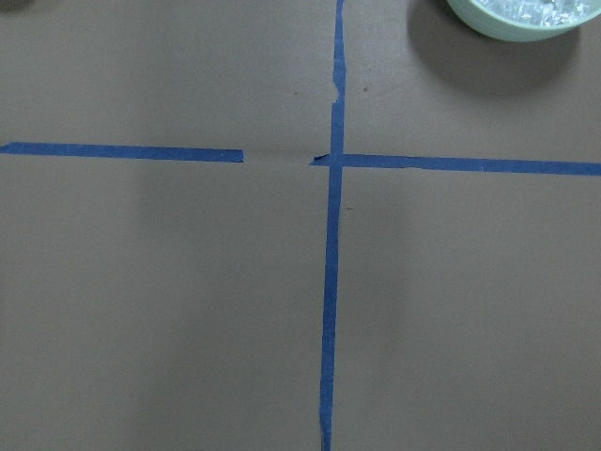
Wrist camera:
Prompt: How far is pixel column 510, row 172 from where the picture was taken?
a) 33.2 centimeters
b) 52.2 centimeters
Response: a

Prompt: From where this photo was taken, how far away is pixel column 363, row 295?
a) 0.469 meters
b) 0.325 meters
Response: b

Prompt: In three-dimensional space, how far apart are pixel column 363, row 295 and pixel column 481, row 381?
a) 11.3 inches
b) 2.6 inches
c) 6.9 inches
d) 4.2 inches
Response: d

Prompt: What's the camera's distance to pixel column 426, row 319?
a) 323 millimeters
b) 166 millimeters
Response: a

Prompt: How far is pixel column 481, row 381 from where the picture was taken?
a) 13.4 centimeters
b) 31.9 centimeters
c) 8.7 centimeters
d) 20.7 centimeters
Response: b

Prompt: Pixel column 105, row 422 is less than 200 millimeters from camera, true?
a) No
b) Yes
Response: a

